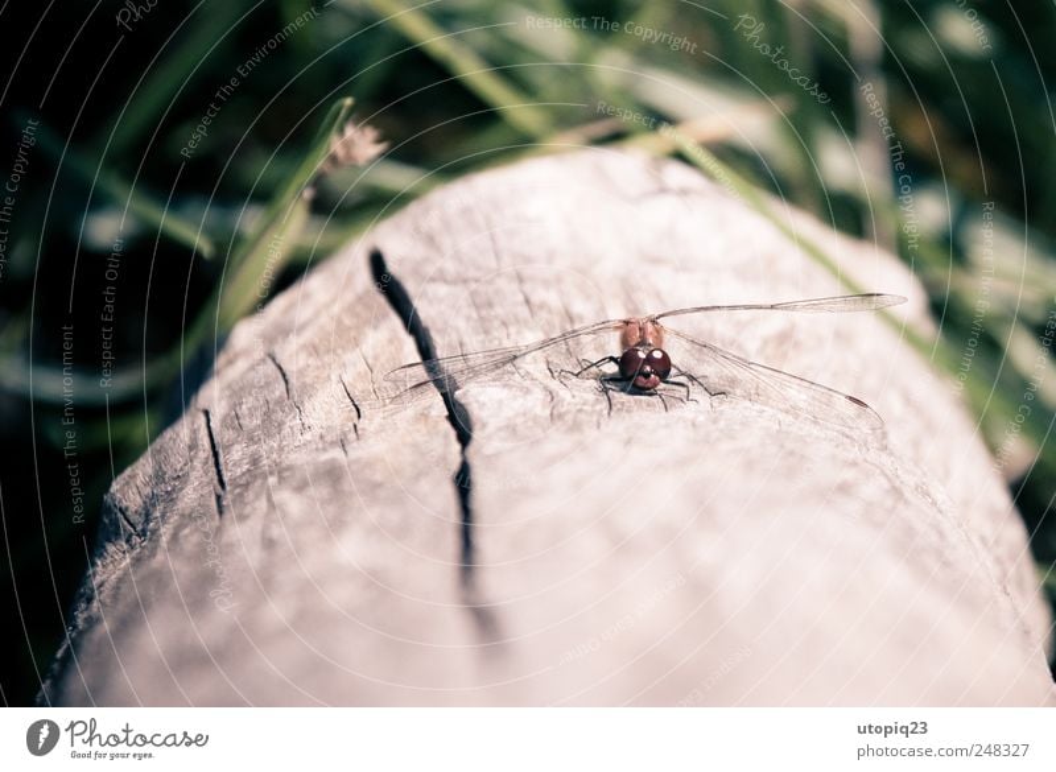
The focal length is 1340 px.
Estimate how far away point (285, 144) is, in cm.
20.3
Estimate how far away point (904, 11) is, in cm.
20.4
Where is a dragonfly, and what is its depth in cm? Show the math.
Pixel: (667, 368)
Edges: (386, 376), (904, 301)
Apparent size = √((904 - 386)² + (376 - 301)²) = 523 px
True size ≈ 5.8 cm
Depth = focal length × true size / apparent size = 1340 × 5.8 / 523 = 14.9 cm
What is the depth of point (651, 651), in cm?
12.3
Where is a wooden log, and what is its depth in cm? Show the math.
Pixel: (564, 483)
Edges: (112, 499), (991, 467)
Apparent size = √((991 - 112)² + (499 - 467)²) = 880 px
True size ≈ 8.7 cm
Depth = focal length × true size / apparent size = 1340 × 8.7 / 880 = 13.2 cm
